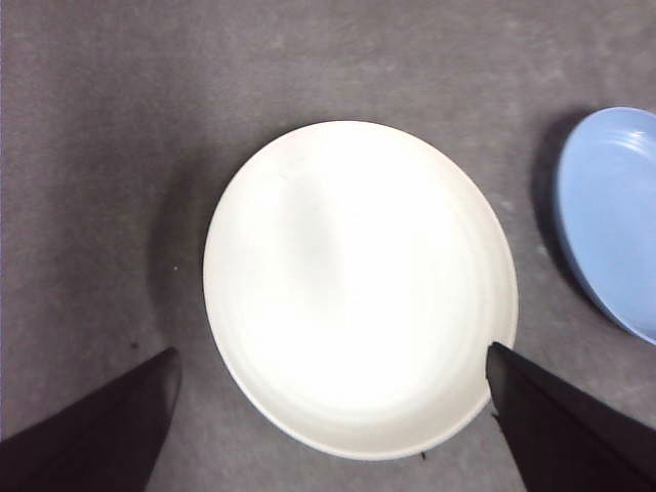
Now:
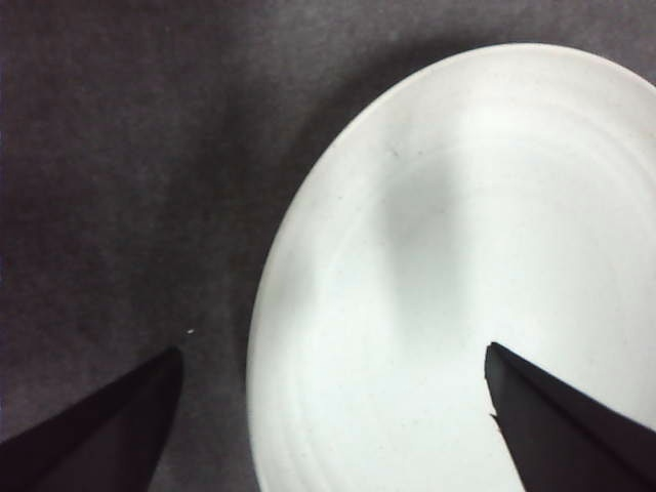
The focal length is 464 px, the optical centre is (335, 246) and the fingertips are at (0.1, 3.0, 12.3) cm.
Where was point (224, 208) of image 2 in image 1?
[194, 205]
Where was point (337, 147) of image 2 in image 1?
[247, 167]
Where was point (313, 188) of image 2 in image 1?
[235, 187]
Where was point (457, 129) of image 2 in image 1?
[318, 164]
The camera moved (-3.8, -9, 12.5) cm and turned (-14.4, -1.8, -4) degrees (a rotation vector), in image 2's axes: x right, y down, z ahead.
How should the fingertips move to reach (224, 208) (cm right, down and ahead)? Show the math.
In image 1: (194, 205)
Lens distortion: small
Corrected for the turn = (194, 205) rotated by (14.4, 1.8, 4) degrees = (210, 73)
Disparity in y = 73 - 208 = -135 px
Pixels from centre = 73 - 246 = -173 px
Depth = (focal length * move down - pixels from centre * move ahead) / disparity = (464 * (-9) - (-173) * 12.5) / (-135) = (-4176 - (-2162.5)) / (-135) = -2013.5 / (-135) = 14.9 cm
Right of the camera = (x - centre x) * depth / focal length = (224 - 335) * 14.9 / 464 = -3.6 cm
Down from the camera = (y - centre y) * depth / focal length = (208 - 246) * 14.9 / 464 = -1.2 cm
Offset = (right, down, depth) - fingertips = (-3.6, -1.2, 14.9) - (0.1, 3.0, 12.3) = (-3.7, -4.2, 2.6) cm
Between the fingers? no
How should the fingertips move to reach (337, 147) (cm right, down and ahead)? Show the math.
In image 1: (247, 167)
Lens distortion: small
Corrected for the turn = (247, 167) rotated by (14.4, 1.8, 4) degrees = (266, 34)
Disparity in y = 34 - 147 = -113 px
Pixels from centre = 34 - 246 = -212 px
Depth = (focal length * move down - pixels from centre * move ahead) / disparity = (464 * (-9) - (-212) * 12.5) / (-113) = (-4176 - (-2650)) / (-113) = -1526 / (-113) = 13.5 cm
Right of the camera = (x - centre x) * depth / focal length = (337 - 335) * 13.5 / 464 = 0.1 cm
Down from the camera = (y - centre y) * depth / focal length = (147 - 246) * 13.5 / 464 = -2.9 cm
Offset = (right, down, depth) - fingertips = (0.1, -2.9, 13.5) - (0.1, 3.0, 12.3) = (0.0, -5.9, 1.2) cm
Between the fingers? no
